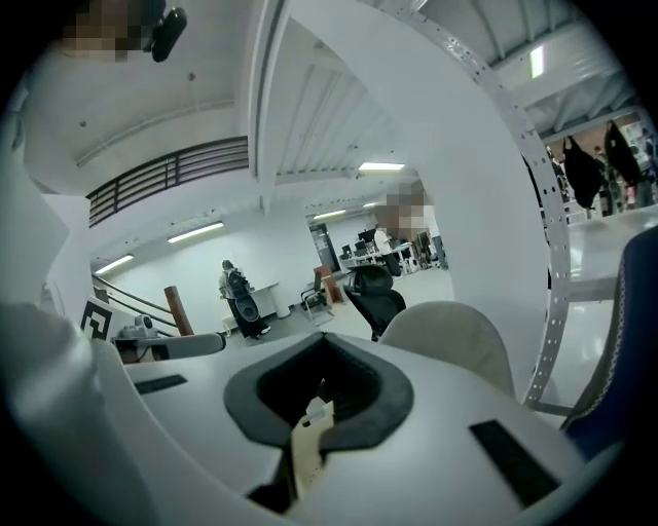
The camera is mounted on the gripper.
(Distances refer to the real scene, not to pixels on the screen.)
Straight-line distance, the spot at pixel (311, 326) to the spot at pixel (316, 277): 3.3 feet.
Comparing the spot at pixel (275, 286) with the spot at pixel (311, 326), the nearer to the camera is the spot at pixel (311, 326).
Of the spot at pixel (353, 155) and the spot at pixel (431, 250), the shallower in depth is the spot at pixel (353, 155).
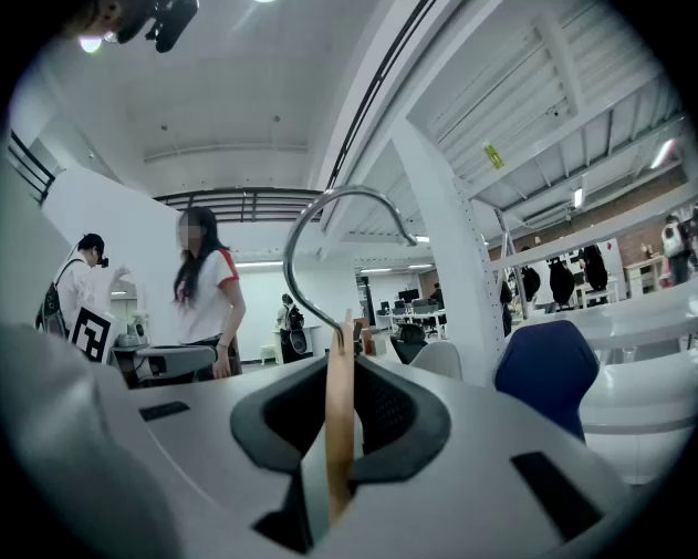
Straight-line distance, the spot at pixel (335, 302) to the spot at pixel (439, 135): 12.8 feet.
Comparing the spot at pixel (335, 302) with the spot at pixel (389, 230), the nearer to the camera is the spot at pixel (389, 230).
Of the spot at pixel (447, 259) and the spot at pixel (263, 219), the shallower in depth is the spot at pixel (447, 259).
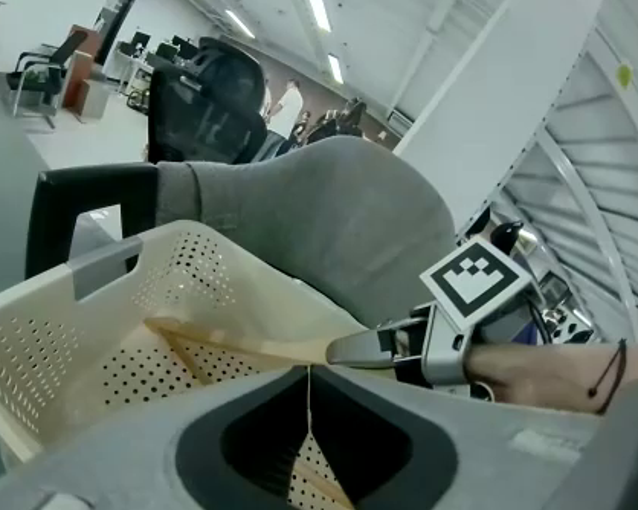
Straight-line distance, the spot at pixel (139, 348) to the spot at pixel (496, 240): 4.9 feet.
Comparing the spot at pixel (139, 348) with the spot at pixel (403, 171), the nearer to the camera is the spot at pixel (139, 348).
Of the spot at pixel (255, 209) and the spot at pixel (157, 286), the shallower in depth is the spot at pixel (157, 286).
